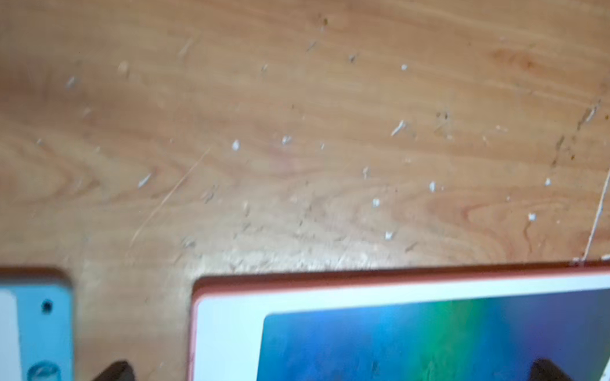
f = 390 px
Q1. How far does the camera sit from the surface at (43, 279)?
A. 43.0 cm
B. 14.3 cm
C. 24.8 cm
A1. B.

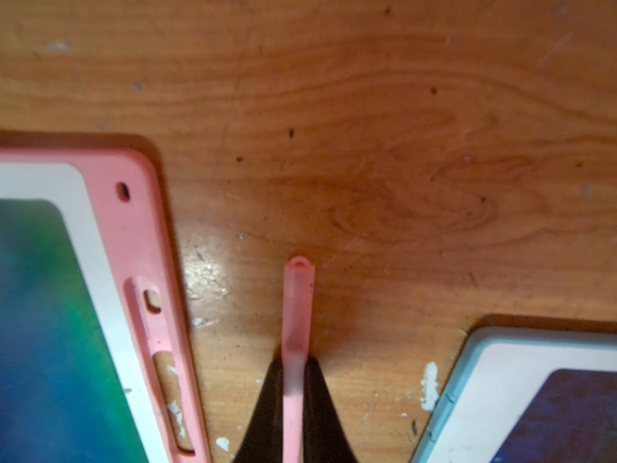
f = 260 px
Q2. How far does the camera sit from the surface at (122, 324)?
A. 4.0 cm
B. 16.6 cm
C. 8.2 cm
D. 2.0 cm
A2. C.

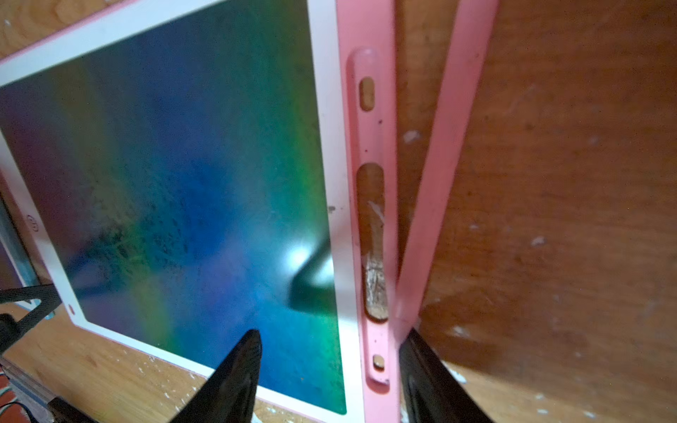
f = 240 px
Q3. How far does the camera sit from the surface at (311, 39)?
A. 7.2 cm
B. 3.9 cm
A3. A.

